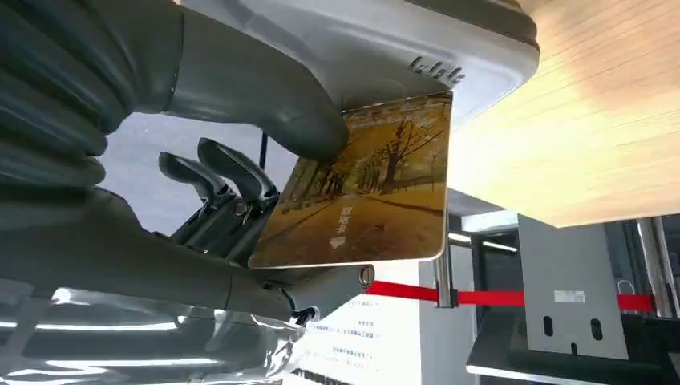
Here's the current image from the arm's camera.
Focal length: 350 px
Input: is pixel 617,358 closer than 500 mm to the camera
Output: no
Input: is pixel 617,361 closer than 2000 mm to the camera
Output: yes
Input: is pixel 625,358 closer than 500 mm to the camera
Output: no
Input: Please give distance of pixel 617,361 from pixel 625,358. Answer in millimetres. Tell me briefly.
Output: Approximately 19 mm.
